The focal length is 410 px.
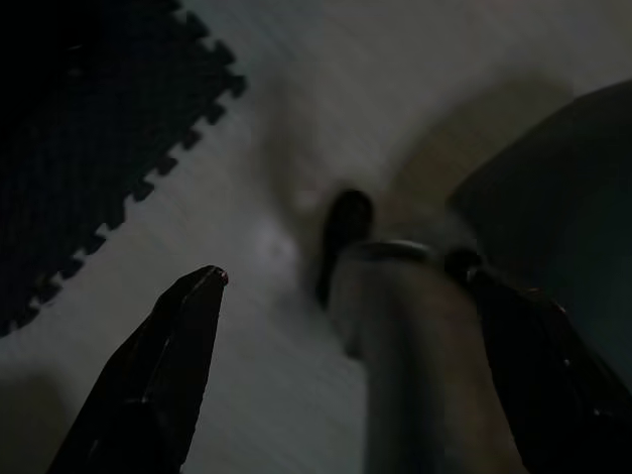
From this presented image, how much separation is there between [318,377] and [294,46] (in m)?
0.501

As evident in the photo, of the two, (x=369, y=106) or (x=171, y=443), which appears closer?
(x=171, y=443)

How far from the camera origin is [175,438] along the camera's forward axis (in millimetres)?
76

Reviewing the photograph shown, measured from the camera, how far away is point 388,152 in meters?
0.616

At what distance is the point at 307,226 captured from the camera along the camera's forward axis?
2.036ft

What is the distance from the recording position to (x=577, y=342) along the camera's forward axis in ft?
0.248

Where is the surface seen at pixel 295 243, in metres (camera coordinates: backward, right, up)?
(-0.621, -0.030, -0.010)

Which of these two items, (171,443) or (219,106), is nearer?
(171,443)

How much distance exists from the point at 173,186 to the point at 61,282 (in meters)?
0.215

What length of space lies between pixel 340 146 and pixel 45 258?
0.459 m

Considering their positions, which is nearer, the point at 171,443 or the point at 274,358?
the point at 171,443

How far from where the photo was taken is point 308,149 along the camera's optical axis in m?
0.606

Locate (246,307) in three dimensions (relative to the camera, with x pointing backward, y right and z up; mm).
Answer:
(-617, -104, -105)

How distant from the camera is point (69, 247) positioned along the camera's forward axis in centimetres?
59.5

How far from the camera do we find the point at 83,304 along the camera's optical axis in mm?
602

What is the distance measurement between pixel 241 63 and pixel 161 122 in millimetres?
145

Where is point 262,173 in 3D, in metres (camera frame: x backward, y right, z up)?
(-0.613, -0.079, 0.094)

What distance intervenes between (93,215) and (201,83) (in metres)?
0.249

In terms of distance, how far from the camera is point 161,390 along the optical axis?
0.233 feet

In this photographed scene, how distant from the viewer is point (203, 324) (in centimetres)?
9.5

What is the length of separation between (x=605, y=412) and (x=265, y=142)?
582mm
